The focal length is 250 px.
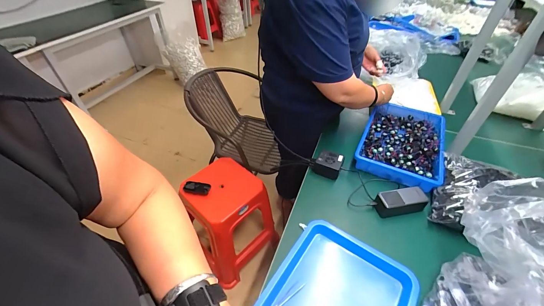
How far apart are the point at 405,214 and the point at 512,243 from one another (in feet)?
0.90

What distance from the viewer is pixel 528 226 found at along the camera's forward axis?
1.290 ft

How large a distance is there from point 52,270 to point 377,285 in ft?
1.90

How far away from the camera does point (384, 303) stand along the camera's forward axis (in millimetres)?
525

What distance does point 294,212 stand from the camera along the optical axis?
2.251ft

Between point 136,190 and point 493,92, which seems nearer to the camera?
point 136,190

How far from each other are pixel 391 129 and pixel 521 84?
0.66m

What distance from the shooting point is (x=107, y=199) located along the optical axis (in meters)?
0.27

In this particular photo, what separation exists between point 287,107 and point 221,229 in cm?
58.2

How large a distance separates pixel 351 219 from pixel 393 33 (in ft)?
3.32

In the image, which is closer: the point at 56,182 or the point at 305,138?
the point at 56,182

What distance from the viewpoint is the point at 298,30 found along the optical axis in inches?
23.59

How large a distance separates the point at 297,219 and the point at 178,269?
43.2cm

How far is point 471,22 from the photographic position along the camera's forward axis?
2162 millimetres

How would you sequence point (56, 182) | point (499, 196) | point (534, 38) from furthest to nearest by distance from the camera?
1. point (534, 38)
2. point (499, 196)
3. point (56, 182)

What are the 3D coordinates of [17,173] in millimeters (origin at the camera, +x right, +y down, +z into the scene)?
(-165, 14, 162)

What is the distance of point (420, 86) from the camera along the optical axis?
113.3cm

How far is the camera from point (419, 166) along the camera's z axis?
0.78m

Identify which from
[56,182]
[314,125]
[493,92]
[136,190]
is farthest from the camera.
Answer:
[314,125]

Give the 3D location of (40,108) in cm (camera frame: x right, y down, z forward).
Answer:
(-17.0, -3.3, 18.2)

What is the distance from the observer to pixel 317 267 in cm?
57.9

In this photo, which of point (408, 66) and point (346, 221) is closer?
point (346, 221)

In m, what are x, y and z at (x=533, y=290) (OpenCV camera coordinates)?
(0.402, 0.213, 0.384)
